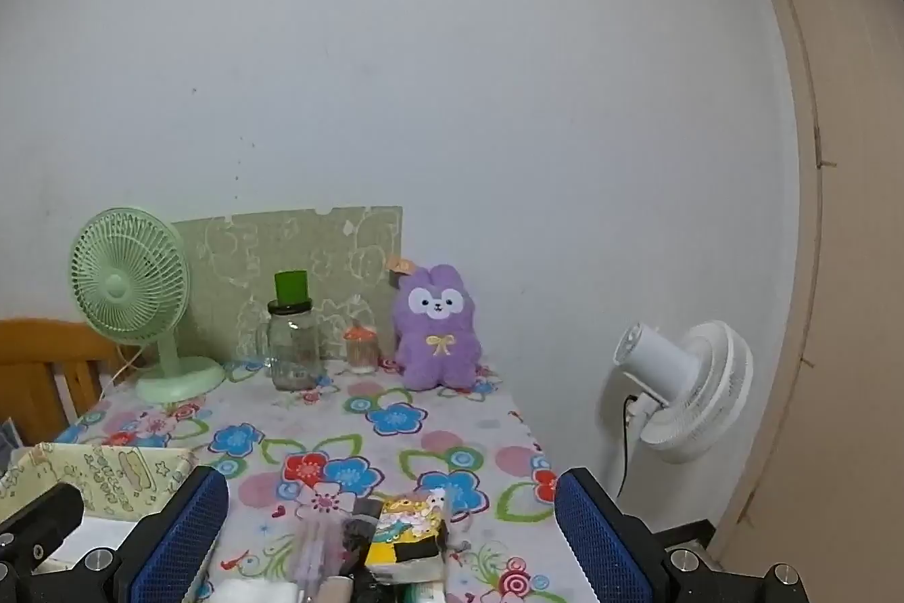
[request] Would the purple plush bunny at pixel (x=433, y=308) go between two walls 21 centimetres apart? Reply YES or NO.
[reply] YES
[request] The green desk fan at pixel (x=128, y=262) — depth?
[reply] 49.6 centimetres
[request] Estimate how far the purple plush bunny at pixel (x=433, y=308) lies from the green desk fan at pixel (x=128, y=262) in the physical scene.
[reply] 47.2 centimetres
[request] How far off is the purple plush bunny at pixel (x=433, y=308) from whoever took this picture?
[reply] 66.4 centimetres
